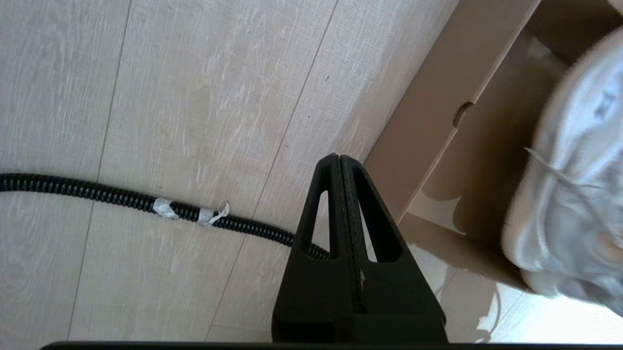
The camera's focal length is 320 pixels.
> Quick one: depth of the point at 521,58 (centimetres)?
43.3
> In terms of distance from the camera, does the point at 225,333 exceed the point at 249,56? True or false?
True.
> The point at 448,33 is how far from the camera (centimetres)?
38.8
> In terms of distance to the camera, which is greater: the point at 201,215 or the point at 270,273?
point at 270,273
